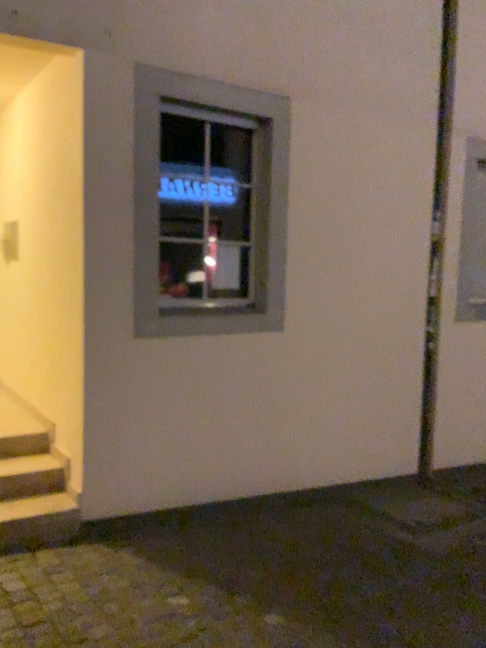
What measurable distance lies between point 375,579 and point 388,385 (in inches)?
70.4

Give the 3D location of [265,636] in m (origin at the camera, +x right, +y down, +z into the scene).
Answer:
(0.10, 1.30, 2.48)

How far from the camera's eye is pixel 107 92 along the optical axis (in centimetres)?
317

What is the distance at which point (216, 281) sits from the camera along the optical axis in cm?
382

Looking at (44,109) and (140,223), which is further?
(44,109)

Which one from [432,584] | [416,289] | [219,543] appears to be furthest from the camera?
[416,289]

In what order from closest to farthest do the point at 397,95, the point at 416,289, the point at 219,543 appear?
the point at 219,543, the point at 397,95, the point at 416,289

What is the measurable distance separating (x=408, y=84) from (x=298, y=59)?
105 cm

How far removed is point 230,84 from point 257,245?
1.02m

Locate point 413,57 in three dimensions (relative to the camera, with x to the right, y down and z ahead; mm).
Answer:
(1289, -2016, 4427)

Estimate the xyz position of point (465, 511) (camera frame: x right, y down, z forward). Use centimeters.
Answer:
(164, 138, 436)

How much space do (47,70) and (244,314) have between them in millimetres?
2001

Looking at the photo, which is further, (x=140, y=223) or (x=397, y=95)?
(x=397, y=95)

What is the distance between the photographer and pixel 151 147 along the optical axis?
334 cm

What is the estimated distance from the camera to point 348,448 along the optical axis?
443 centimetres

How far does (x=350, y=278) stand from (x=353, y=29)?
1.73 meters

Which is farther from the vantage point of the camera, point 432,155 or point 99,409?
point 432,155

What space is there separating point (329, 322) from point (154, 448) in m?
1.53

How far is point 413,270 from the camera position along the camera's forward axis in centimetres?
464

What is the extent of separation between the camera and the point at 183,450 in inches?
144

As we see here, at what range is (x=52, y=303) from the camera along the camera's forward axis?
12.5ft

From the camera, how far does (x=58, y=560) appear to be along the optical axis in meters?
2.98

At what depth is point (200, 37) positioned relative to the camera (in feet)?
11.3
